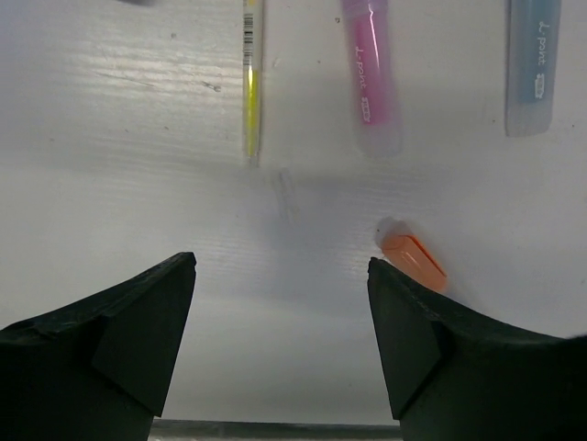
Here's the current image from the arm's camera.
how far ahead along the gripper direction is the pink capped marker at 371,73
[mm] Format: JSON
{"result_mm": 98}

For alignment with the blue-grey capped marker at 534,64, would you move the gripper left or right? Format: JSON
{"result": "right"}

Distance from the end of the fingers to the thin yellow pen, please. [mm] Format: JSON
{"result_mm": 105}

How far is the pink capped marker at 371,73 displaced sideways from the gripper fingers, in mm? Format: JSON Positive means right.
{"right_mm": 46}

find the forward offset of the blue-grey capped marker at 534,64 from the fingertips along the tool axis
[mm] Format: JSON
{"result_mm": 108}

